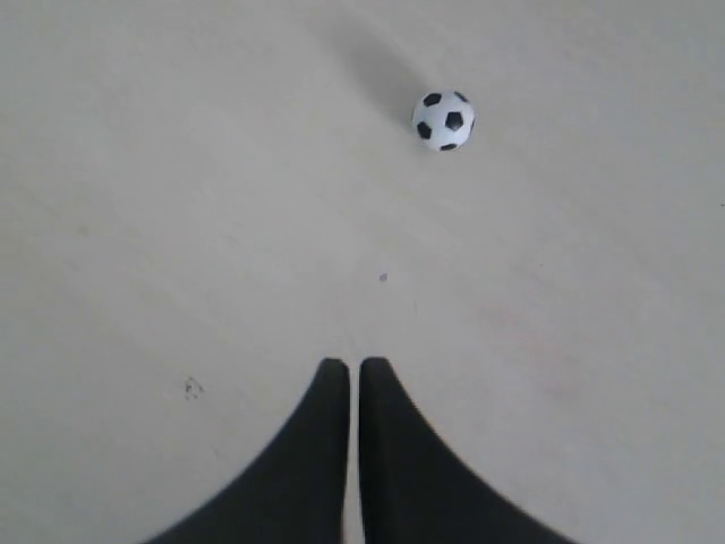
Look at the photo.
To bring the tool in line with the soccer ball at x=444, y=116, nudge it right.
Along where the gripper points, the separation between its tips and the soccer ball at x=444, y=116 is 0.212 m.
